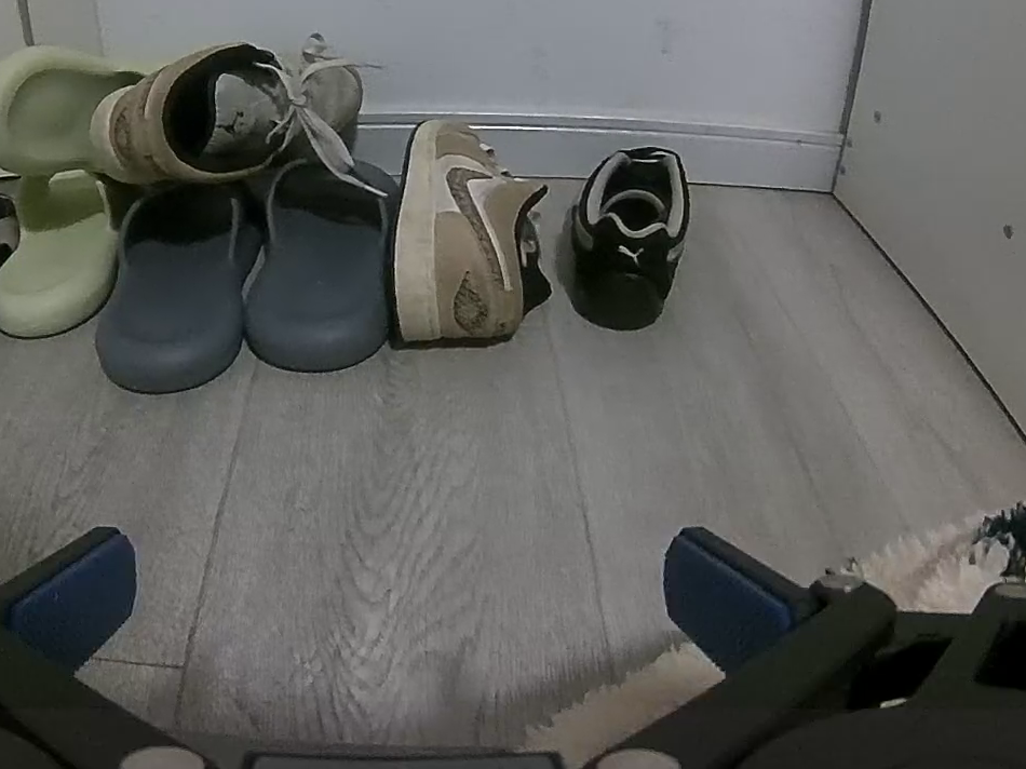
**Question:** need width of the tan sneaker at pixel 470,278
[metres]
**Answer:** 0.086

